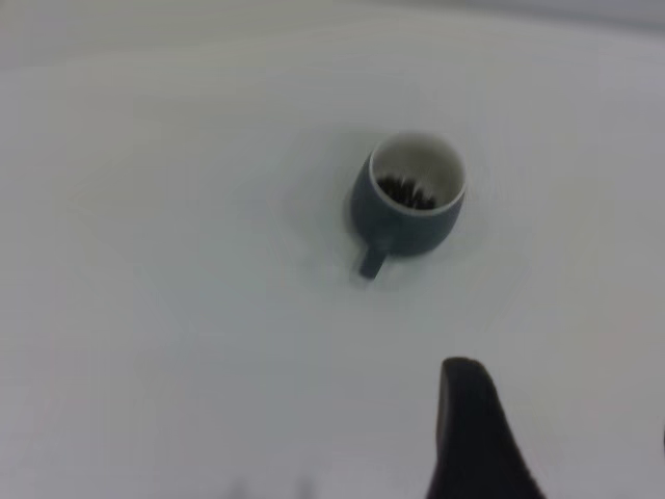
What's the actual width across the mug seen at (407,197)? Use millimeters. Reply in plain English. The estimated width of the mug seen at (407,197) is 98 millimeters.
